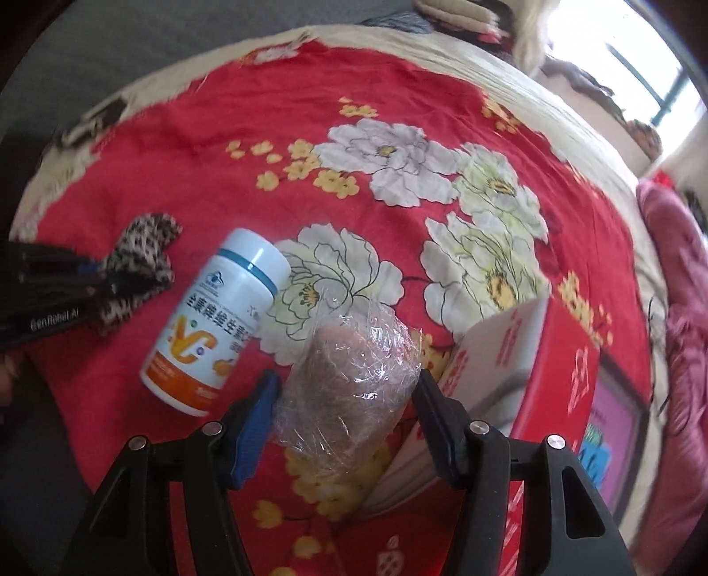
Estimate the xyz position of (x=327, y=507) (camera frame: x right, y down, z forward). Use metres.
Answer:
(-0.013, 0.125, 0.134)

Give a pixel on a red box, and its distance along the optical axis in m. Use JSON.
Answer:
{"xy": [571, 399], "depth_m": 0.095}

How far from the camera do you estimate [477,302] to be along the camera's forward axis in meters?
0.196

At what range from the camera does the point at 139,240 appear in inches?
5.58

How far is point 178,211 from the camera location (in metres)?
0.194

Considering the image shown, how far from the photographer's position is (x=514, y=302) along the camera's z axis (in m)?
0.211

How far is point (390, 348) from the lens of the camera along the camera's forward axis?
0.104m

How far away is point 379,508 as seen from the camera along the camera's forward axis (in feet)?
0.379

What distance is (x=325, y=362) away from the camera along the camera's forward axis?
97 millimetres

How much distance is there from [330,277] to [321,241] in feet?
0.105

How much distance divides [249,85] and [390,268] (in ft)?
1.226

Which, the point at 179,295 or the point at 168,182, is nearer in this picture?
the point at 179,295

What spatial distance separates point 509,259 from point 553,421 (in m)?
0.181

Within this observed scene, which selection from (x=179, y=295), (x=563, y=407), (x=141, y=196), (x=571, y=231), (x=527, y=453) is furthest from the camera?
(x=571, y=231)

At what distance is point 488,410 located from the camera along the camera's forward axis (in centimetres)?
10.2

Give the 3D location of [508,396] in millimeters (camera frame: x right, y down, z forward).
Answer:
(68, 40, 98)

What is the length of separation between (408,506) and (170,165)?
1.139 ft

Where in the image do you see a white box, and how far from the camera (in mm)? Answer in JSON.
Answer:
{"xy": [500, 350], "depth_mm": 122}

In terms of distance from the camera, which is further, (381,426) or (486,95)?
(486,95)
